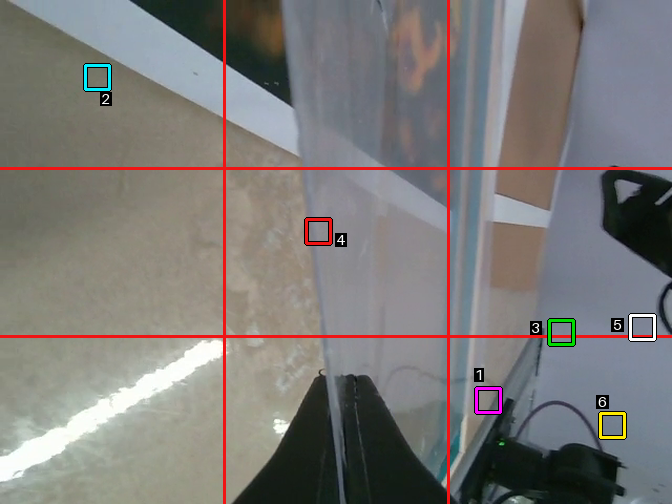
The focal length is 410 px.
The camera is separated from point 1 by 53 centimeters.
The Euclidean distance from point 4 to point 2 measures 10 centimeters.
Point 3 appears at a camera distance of 78 centimeters.
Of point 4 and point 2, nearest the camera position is point 2.
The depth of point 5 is 70 centimeters.
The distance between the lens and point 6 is 78 centimeters.
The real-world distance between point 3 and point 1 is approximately 35 centimeters.
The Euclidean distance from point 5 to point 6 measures 22 centimeters.
